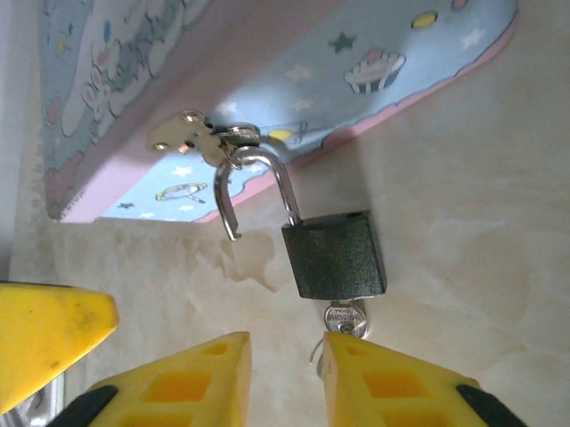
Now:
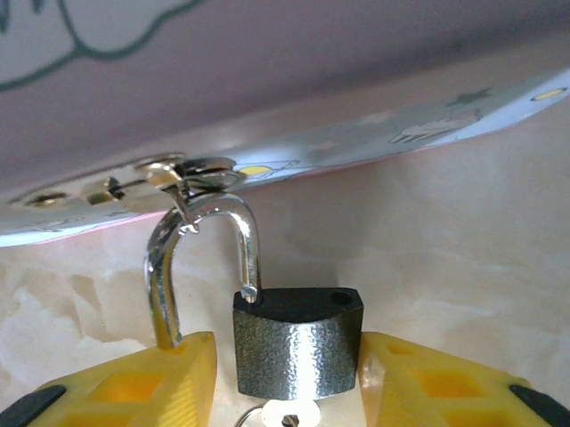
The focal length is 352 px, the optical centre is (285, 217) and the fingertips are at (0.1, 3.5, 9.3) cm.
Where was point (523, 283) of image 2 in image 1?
[530, 190]
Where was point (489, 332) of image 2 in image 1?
[503, 241]
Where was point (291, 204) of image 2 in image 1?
[337, 166]
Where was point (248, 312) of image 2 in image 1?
[289, 228]
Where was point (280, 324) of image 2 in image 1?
[307, 232]
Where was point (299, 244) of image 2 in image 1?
[343, 193]
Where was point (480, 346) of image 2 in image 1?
[496, 256]
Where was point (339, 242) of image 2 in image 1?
[370, 186]
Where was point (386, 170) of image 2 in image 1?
[397, 122]
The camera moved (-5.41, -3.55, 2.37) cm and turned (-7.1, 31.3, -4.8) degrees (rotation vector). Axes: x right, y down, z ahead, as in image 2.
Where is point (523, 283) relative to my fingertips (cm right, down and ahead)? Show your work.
Same point in image 1: (530, 190)
Lens distortion: small
With the camera's turn undone = (530, 190) rotated by (7.1, -31.3, 4.8) degrees = (311, 163)
Disparity in x = 311 − 523 = -212 px
Pixels from centre = 311 − 285 = 26 px
Depth = (focal length × move right − pixels from centre × move ahead) ÷ disparity = (352 × (-5.41) − 26 × 2.37) ÷ (-212) = (-1904.32 − 61.62) ÷ (-212) = -1965.94 ÷ (-212) = 9.3 cm
Right of the camera ≈ 6.4 cm
Down from the camera ≈ 1.8 cm
Offset = (right, down, depth) − fingertips = (6.4, 1.8, 9.3) − (0.1, 3.5, 9.3) = (6.3, -1.7, 0.0) cm
Would the fingertips close on that exact spot? no
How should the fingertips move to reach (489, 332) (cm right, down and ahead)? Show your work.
Same point in image 1: (503, 241)
Lens distortion: small
With the camera's turn undone = (503, 241) rotated by (7.1, -31.3, 4.8) degrees = (287, 204)
Disparity in x = 287 − 489 = -202 px
Pixels from centre = 287 − 285 = 2 px
Depth = (focal length × move right − pixels from centre × move ahead) ÷ disparity = (352 × (-5.41) − 2 × 2.37) ÷ (-202) = (-1904.32 − 4.74) ÷ (-202) = -1909.06 ÷ (-202) = 9.5 cm
Right of the camera = (x − centre x) × depth ÷ focal length = (489 − 285) × 9.5 ÷ 352 = 5.5 cm
Down from the camera = (y − centre y) × depth ÷ focal length = (332 − 217) × 9.5 ÷ 352 = 3.1 cm
Offset = (right, down, depth) − fingertips = (5.5, 3.1, 9.5) − (0.1, 3.5, 9.3) = (5.4, -0.4, 0.2) cm
Would the fingertips close on that exact spot? no
